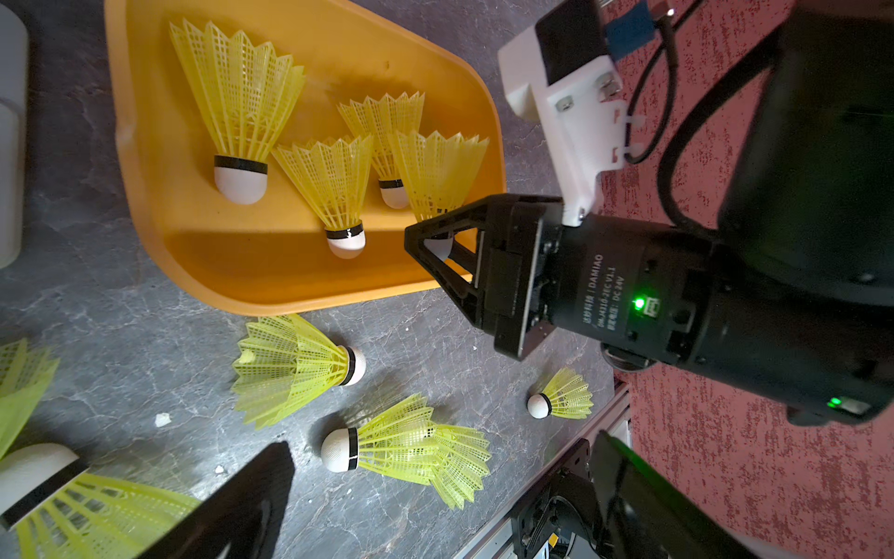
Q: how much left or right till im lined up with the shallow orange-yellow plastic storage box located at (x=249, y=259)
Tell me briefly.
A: I'd say 12.4cm to the left.
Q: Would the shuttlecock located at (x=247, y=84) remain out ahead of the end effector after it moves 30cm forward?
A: No.
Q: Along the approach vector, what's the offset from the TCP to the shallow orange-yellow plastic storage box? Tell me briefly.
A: Roughly 12.2cm ahead of the tips.
